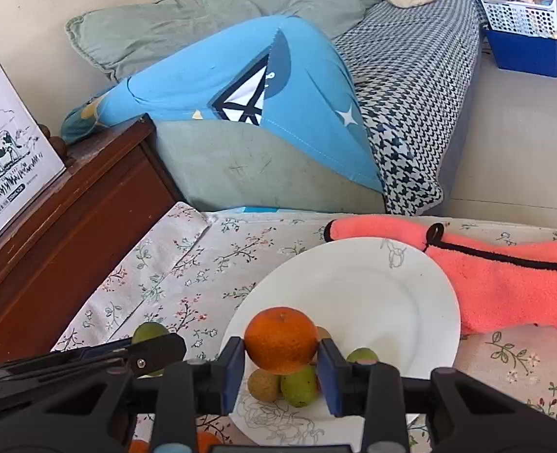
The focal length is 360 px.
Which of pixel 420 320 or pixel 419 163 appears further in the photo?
pixel 419 163

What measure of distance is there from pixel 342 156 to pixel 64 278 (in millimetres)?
388

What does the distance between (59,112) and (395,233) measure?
2.658 feet

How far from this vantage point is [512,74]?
4.272ft

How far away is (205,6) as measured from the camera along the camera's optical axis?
93.5 cm

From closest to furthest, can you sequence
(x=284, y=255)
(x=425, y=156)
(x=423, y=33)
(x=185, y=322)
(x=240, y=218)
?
(x=185, y=322), (x=284, y=255), (x=240, y=218), (x=425, y=156), (x=423, y=33)

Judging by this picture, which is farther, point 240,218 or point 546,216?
point 546,216

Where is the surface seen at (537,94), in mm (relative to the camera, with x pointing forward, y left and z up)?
(1109, -1027, 556)

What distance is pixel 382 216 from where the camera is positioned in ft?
1.174

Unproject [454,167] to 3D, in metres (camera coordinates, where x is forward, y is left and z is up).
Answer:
(0.791, -0.421, 0.149)

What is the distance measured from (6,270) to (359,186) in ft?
1.449

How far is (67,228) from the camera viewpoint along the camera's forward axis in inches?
16.89

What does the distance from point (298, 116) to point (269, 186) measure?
128mm

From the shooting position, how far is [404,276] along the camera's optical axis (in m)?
0.293

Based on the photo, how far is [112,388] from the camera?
0.072 meters

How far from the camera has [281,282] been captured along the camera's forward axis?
357 mm

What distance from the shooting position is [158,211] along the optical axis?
0.555 meters

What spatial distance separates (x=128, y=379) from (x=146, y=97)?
1.597 ft

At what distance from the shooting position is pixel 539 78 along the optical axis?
1.201 m

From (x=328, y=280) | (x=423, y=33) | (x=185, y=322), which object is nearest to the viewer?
(x=328, y=280)

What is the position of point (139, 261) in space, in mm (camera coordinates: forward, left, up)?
(481, 195, -46)

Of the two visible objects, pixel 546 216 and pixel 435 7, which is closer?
pixel 546 216

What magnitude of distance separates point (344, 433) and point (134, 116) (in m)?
0.528
